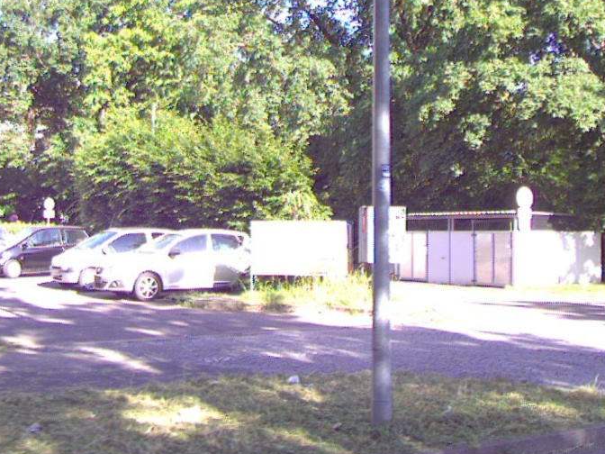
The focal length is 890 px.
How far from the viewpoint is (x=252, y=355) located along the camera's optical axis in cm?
1085

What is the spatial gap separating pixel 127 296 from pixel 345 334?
596 cm

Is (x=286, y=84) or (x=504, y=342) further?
(x=286, y=84)

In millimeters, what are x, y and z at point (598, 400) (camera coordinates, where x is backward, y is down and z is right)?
(-8631, 1513, 2632)

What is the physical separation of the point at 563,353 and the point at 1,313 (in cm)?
819

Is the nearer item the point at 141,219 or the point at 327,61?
the point at 141,219

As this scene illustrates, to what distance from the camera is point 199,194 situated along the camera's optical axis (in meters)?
21.4

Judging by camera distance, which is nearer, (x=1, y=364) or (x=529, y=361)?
(x=1, y=364)

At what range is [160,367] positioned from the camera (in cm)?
947

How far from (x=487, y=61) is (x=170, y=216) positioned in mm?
11248

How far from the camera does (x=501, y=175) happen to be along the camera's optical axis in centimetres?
3606

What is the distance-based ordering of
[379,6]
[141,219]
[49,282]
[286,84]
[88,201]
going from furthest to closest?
[286,84]
[88,201]
[141,219]
[49,282]
[379,6]

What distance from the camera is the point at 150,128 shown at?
2357 centimetres

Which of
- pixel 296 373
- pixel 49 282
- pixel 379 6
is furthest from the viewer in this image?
pixel 49 282

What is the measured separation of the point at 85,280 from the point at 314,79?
19577mm

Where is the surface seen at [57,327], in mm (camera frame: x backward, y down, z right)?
(-12388, 1394, -3523)

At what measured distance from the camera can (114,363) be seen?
945 centimetres

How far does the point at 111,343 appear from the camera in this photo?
11041 millimetres

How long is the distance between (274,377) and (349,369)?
3.32 ft

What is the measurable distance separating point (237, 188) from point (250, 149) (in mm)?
958

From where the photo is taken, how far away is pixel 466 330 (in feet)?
46.1

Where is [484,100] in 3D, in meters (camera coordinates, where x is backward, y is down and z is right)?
(-28.56, -3.74, 5.48)

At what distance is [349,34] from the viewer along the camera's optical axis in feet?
134
